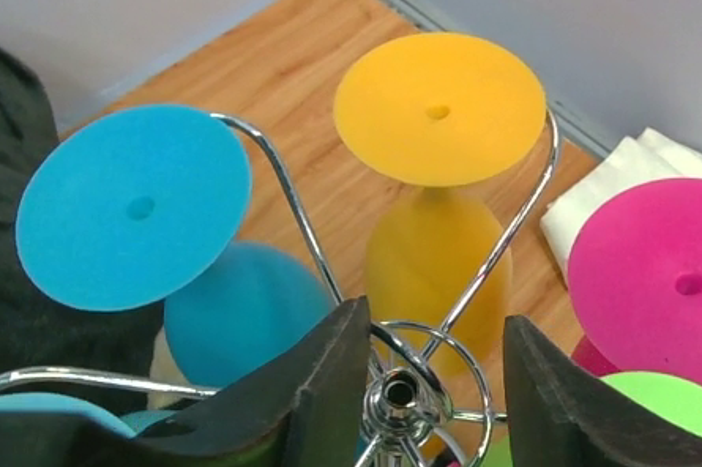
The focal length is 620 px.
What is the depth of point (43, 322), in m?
0.313
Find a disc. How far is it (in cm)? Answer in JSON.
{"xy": [136, 201], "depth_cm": 19.6}
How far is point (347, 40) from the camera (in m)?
0.689
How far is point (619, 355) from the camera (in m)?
0.180
